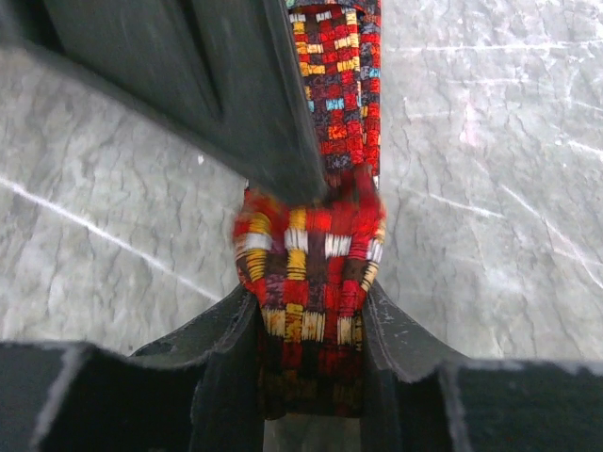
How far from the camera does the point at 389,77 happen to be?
19.7 cm

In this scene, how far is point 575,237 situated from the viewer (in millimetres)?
152

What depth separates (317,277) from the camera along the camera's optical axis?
0.369 ft

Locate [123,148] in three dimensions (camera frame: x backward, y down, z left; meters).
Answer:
(-0.195, -0.036, 0.082)

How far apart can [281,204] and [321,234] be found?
1.4cm

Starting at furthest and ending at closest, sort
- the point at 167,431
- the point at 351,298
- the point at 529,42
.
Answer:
1. the point at 529,42
2. the point at 351,298
3. the point at 167,431

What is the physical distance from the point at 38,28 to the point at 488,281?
0.508 feet

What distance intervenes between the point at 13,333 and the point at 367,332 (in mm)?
147

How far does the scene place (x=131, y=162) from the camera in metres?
0.191

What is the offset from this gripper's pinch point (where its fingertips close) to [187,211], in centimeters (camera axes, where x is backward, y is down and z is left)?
(-2.8, -2.5, 5.5)

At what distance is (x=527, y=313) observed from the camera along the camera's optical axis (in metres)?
0.143

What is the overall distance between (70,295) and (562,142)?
21.6 cm

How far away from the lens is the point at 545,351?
136 mm

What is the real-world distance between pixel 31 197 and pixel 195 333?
0.480 feet

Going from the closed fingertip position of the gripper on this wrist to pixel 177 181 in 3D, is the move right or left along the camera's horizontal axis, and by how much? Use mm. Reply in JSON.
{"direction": "left", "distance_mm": 61}

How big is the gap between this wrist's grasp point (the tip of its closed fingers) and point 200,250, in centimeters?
5.2

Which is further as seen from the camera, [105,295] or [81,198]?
[81,198]

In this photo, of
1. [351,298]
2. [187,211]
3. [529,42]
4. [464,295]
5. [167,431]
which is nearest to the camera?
[167,431]

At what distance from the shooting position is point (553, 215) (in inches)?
6.19

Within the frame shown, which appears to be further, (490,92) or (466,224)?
(490,92)

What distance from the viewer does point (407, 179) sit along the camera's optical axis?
6.76 inches

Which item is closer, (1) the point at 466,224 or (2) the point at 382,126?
(1) the point at 466,224

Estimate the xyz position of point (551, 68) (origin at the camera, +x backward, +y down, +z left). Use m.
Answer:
(-0.189, -0.078, -0.123)

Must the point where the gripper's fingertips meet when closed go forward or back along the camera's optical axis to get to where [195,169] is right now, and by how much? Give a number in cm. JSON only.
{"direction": "forward", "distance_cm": 3.6}

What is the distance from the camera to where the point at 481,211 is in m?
0.161

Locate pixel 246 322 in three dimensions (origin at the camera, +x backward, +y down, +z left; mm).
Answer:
(-94, 22, 12)
